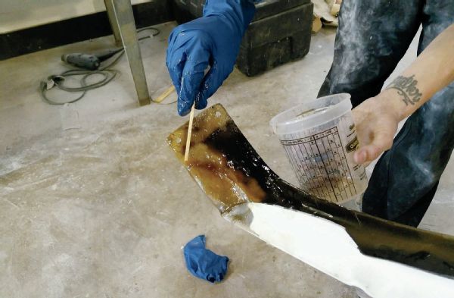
(1) For this photo, is the discarded crumpled blue glove @ (204, 261) or the plastic mixing cup @ (323, 148) closer to the camera?
Solution: the plastic mixing cup
(2) Before I do anything, I need to know how wide the wooden stir stick @ (189, 133) is.
Solution: 5 mm
(3) What's the physical length of the plastic mixing cup @ (323, 148)?
Solution: 149 mm
